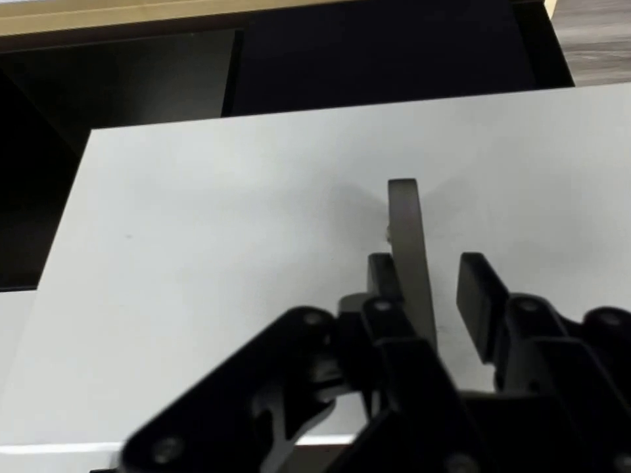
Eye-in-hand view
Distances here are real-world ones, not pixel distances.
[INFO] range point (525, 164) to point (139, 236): 19.0 cm
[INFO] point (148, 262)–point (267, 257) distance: 5.7 cm
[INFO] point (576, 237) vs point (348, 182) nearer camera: Point (576, 237)
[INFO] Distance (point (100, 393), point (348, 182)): 14.1 cm
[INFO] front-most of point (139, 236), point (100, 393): Point (100, 393)
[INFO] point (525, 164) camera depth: 22.8 cm
